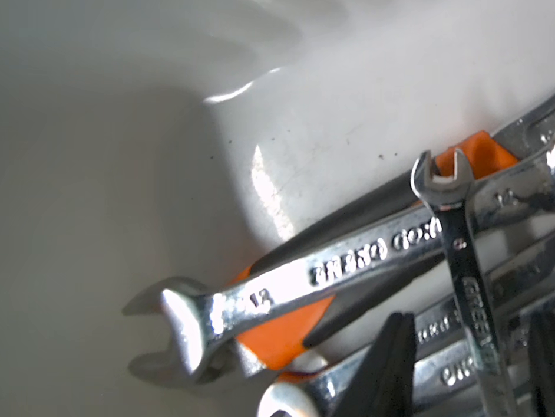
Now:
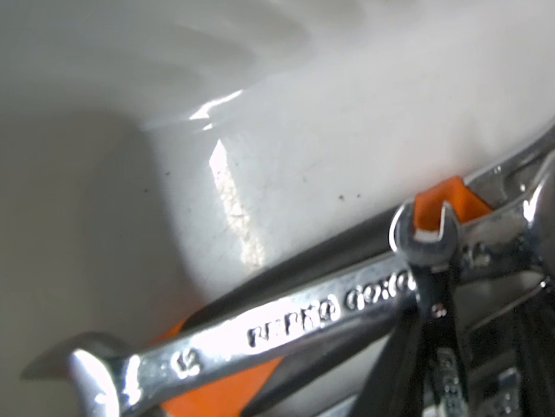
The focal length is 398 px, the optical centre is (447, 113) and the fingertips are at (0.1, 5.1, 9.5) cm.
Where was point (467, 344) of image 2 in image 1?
[496, 280]
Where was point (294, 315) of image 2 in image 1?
[348, 256]
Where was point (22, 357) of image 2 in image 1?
[120, 294]
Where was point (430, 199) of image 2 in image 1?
[458, 150]
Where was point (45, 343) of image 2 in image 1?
[136, 284]
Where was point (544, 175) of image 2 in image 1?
out of view
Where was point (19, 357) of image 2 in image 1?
[118, 294]
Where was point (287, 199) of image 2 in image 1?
[333, 160]
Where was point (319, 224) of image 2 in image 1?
[362, 180]
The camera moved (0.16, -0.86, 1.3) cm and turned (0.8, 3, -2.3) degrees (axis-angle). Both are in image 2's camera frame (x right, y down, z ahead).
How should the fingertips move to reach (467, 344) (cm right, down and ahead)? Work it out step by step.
Same point in image 1: (496, 280)
Lens distortion: small
Corrected for the turn = (496, 280) rotated by (-0.8, -3, 2.3) degrees = (468, 287)
Shift in y = 287 - 344 = -57 px
Pixels from centre = 287 - 113 = 174 px
Depth = (focal length * move down - pixels from centre * move ahead) / shift = (398 * (-0.86) - 174 * 1.3) / (-57) = (-342.28 - 226.2) / (-57) = -568.48 / (-57) = 10.0 cm
Right of the camera ≈ 0.5 cm
Down from the camera ≈ 5.4 cm
Offset = (right, down, depth) - fingertips = (0.5, 5.4, 10.0) - (0.1, 5.1, 9.5) = (0.4, 0.3, 0.5) cm
Between the fingers? yes
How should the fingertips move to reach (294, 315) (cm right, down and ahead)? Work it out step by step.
Same point in image 1: (348, 256)
Lens distortion: small
Corrected for the turn = (348, 256) rotated by (-0.8, -3, 2.3) degrees = (319, 260)
Shift in y = 260 - 315 = -55 px
Pixels from centre = 260 - 113 = 147 px
Depth = (focal length * move down - pixels from centre * move ahead) / shift = (398 * (-0.86) - 147 * 1.3) / (-55) = (-342.28 - 191.1) / (-55) = -533.38 / (-55) = 9.7 cm
Right of the camera ≈ -3.8 cm
Down from the camera ≈ 4.6 cm
Offset = (right, down, depth) - fingertips = (-3.8, 4.6, 9.7) - (0.1, 5.1, 9.5) = (-3.9, -0.5, 0.2) cm
Between the fingers? maybe
